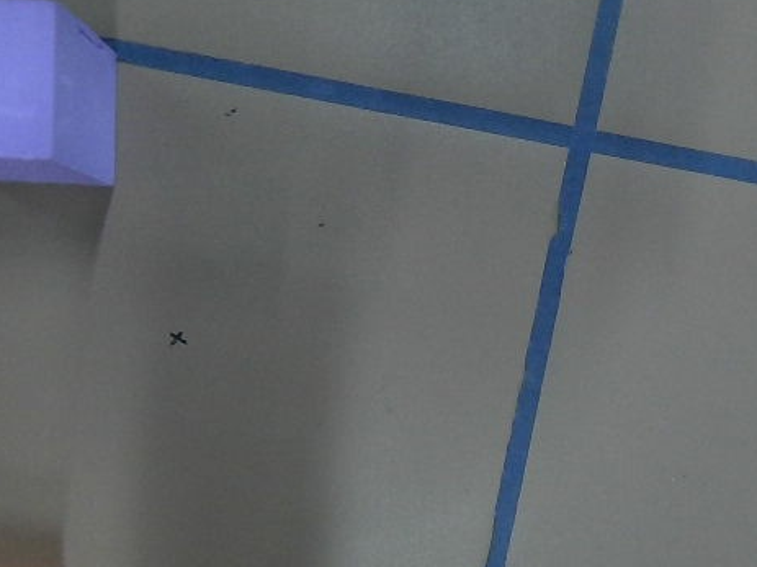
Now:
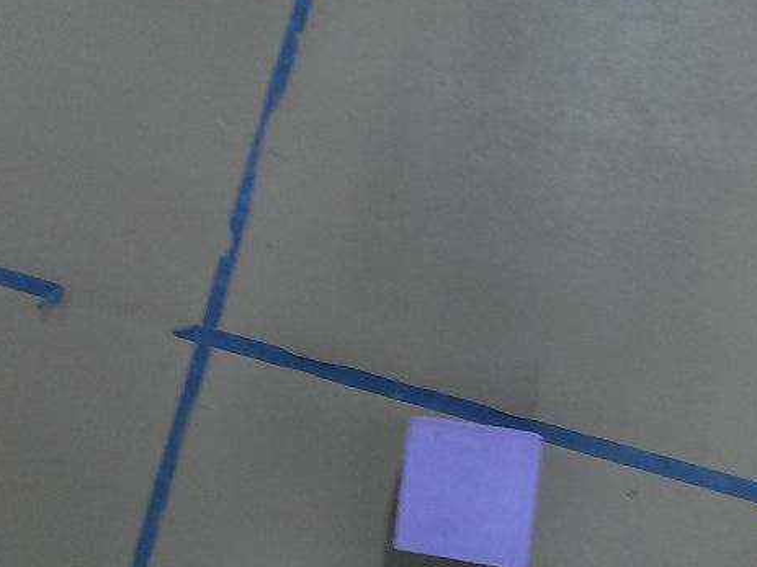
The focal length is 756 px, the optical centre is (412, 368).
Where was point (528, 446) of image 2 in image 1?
[41, 13]
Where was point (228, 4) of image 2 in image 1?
out of view
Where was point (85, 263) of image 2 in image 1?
out of view
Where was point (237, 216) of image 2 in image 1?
out of view
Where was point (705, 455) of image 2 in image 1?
[308, 62]
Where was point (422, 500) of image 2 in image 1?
out of view
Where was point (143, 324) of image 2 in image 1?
out of view
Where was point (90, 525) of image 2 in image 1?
out of view
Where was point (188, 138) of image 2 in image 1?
out of view
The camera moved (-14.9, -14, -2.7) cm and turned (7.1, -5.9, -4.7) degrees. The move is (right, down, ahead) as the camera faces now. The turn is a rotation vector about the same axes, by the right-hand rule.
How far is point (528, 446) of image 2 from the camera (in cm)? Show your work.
In image 1: (41, 13)
Lens distortion: small
With the camera's turn undone = (41, 13) rotated by (-7.1, 5.9, 4.7) degrees = (172, 110)
Disparity in x = 172 − 528 = -356 px
Pixels from centre = 172 − 412 = -240 px
Depth = (focal length × move right − pixels from centre × move ahead) / disparity = (756 × (-14.9) − (-240) × (-2.7)) / (-356) = (-11264.4 − 648) / (-356) = -11912.4 / (-356) = 33.5 cm
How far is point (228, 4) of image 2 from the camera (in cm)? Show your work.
In image 1: out of view, so can't triangulate
Depth ≈ 42.5 cm
